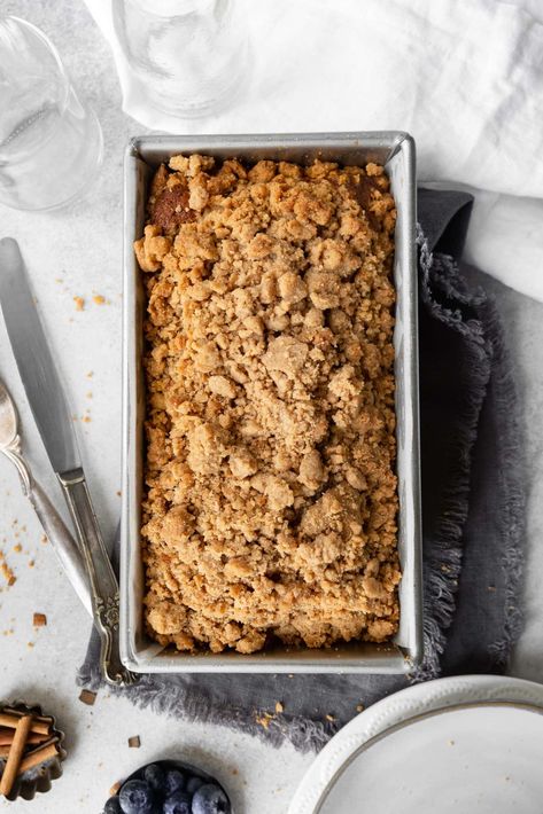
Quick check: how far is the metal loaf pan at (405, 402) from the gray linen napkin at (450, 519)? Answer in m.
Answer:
0.103 m
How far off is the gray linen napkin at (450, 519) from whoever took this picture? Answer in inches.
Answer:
24.4 in
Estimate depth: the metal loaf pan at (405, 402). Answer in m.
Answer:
0.541 m
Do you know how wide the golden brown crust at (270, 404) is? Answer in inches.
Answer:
4.2 in
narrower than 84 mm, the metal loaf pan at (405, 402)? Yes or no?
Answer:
no
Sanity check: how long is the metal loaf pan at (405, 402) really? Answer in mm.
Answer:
235 mm
